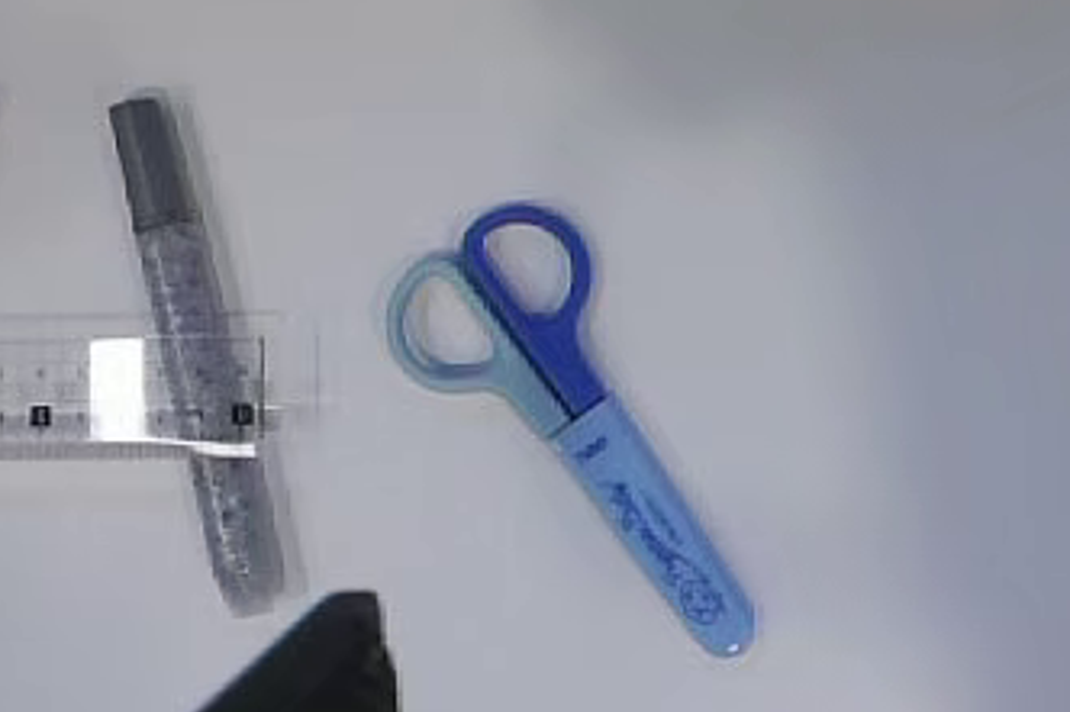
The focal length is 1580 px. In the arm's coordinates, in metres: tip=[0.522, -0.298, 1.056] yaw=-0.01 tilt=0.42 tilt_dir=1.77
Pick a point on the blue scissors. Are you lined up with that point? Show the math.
Blue scissors: pixel (581, 420)
Where the gripper would land: (837, 382)
Gap right in the image ≈ -0.062 m
Gap up in the image ≈ -0.009 m
Image right, in the arm's axes = (cos(yaw), sin(yaw)) = (cos(-0.01), sin(-0.01)) = (1.000, -0.010)
Image up, in the arm's axes = (-sin(yaw), cos(yaw)) = (0.010, 1.000)
Move = gap right · image right + gap up · image up = -0.062 · (1.000, -0.010) + (-0.009) · (0.010, 1.000) = (-0.062, -0.008) m
Goal = tip + move = (0.522, -0.298) + (-0.062, -0.008) = (0.460, -0.306) m
Length of the move = √((-0.062)² + (-0.008)²) = 0.063 m
Lined up (within 0.02 m)? 0.063 ≥ 0.02, so no
